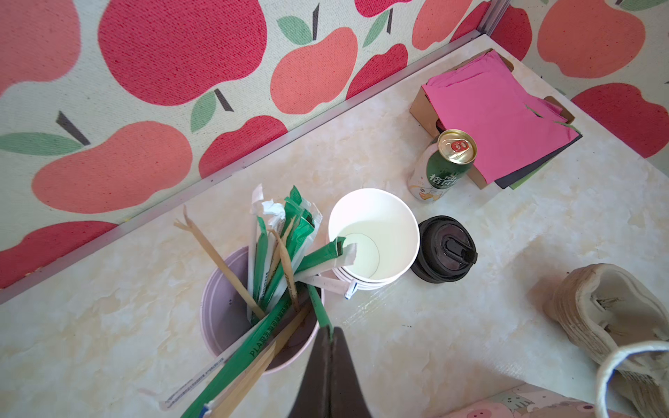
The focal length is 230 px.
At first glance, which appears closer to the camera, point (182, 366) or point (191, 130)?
point (182, 366)

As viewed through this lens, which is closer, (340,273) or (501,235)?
(340,273)

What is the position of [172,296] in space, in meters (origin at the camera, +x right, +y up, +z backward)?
(-0.232, -0.127, -0.346)

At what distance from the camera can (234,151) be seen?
17.31 inches

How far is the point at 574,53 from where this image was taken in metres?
0.532

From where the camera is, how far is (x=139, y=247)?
1.212 feet

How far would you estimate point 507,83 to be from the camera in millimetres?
469

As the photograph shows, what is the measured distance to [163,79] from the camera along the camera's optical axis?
288 mm

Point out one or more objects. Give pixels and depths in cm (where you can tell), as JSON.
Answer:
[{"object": "green wrapped straw", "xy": [318, 307]}, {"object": "pink holder", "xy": [221, 326], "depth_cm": 21.4}]

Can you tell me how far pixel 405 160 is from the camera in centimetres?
44.9

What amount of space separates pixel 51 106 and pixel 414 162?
19.61 inches

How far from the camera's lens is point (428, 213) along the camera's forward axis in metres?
0.411

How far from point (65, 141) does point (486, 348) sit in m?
0.600

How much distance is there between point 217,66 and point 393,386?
0.469 m

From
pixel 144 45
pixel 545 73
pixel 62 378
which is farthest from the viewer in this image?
pixel 545 73

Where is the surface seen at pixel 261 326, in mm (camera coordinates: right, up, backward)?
(-63, -106, -216)

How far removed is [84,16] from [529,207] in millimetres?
644

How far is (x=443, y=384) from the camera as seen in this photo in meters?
0.319
